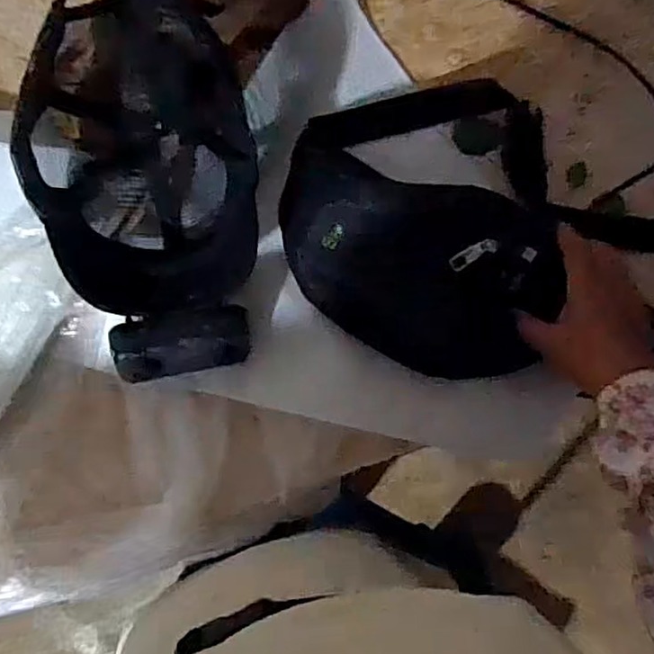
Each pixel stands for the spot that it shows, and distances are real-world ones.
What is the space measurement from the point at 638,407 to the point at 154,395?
14.17 inches

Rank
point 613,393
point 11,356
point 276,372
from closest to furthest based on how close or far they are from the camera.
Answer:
point 613,393, point 11,356, point 276,372

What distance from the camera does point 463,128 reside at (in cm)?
57.7

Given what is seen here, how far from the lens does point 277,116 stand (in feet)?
1.80

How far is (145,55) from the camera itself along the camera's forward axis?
50.2 centimetres

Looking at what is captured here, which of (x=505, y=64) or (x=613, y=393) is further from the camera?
(x=505, y=64)

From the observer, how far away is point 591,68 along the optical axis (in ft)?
1.92

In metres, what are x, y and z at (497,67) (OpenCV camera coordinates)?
(0.162, -0.244, 0.588)

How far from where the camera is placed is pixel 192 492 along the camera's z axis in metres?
0.51

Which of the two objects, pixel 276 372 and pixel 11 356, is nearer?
pixel 11 356

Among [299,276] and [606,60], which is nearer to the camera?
[299,276]

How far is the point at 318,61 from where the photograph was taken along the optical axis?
560 mm

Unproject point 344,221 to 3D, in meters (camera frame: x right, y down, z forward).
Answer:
(0.017, -0.085, 0.517)

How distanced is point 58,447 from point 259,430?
0.16 m

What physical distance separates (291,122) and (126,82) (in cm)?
13.5

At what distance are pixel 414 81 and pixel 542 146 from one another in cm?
13.1

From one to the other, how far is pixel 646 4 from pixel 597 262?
30.7 cm

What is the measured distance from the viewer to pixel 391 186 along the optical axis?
0.52m

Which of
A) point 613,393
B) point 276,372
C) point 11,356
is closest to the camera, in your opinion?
point 613,393

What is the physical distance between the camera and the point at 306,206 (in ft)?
1.70

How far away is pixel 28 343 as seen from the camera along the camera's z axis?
49.0 cm

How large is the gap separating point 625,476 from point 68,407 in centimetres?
41.5

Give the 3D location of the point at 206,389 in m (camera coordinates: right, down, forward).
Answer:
(-0.096, 0.051, 0.525)
